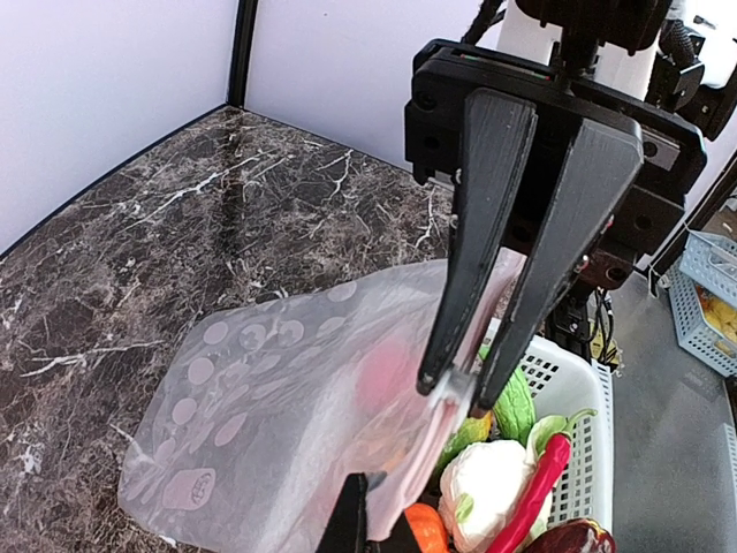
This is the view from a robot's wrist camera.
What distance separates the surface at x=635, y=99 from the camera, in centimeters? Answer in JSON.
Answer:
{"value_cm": 9}
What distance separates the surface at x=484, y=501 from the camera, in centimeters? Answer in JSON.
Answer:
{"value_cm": 26}
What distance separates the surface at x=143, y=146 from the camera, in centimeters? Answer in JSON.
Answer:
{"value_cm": 62}
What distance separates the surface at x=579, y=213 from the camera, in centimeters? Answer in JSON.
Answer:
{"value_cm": 8}
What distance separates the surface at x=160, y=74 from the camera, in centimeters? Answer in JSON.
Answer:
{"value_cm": 56}
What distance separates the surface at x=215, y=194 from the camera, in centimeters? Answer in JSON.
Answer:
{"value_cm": 56}
